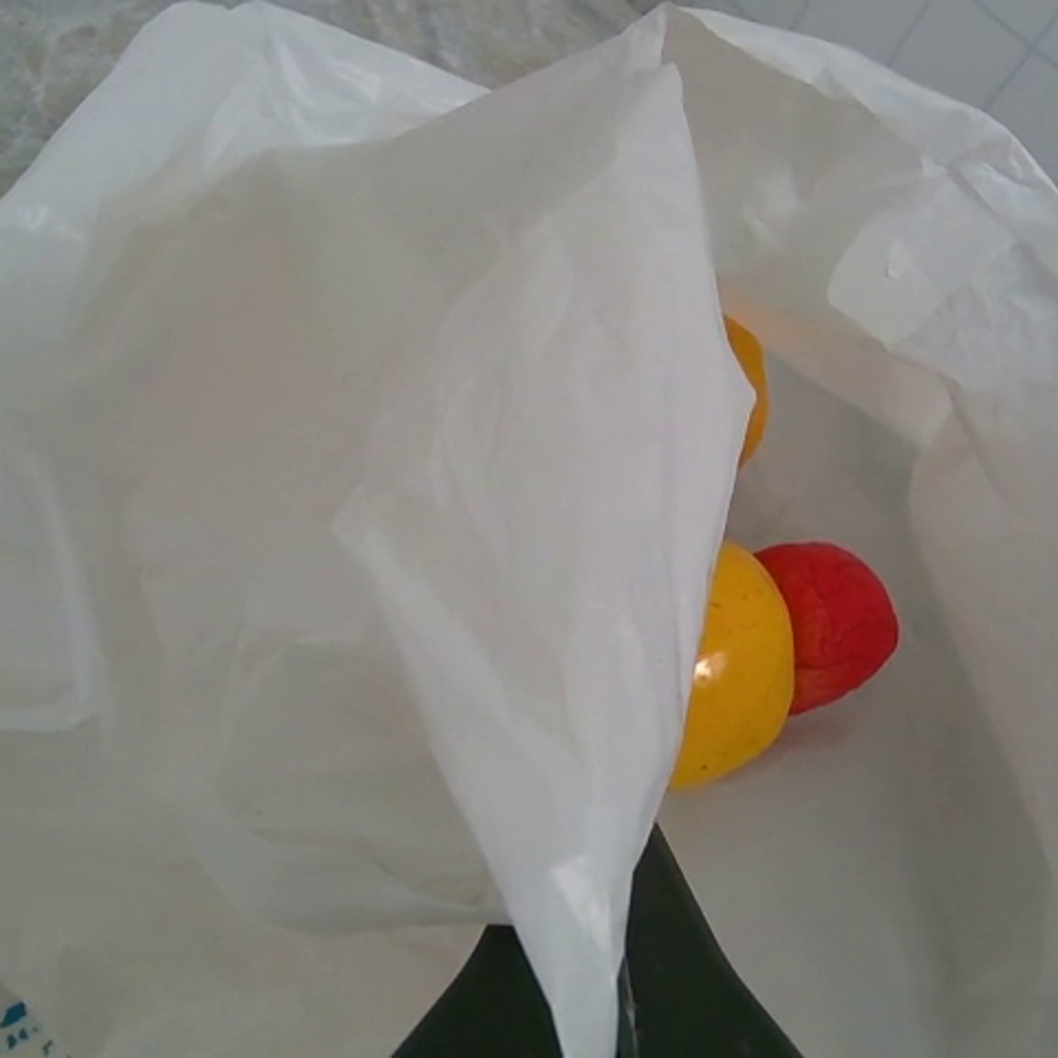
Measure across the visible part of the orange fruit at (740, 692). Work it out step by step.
Actual size ≈ 6.2 cm
Edge pixels: (724, 775), (766, 570)
Size in pixels = √((766 − 724)² + (775 − 570)²) = 209 px
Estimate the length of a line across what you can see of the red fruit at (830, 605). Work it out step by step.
Actual size ≈ 5.1 cm
Edge pixels: (817, 544), (848, 690)
Size in pixels = √((848 − 817)² + (690 − 544)²) = 149 px
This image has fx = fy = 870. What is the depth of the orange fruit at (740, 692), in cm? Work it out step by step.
Depth = focal length × actual size ÷ size in pixels = 870 × 6.2 ÷ 209 = 25.8 cm
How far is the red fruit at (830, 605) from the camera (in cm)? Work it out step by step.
Depth = focal length × actual size ÷ size in pixels = 870 × 5.1 ÷ 149 = 29.8 cm
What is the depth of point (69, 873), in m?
0.207
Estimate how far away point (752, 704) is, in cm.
24.7
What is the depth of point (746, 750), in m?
0.252
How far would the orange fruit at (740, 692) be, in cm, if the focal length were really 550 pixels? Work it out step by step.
Depth = focal length × actual size ÷ size in pixels = 550 × 6.2 ÷ 209 = 16.3 cm
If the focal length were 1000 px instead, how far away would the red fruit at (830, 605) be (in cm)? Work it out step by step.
Depth = focal length × actual size ÷ size in pixels = 1000 × 5.1 ÷ 149 = 34.2 cm
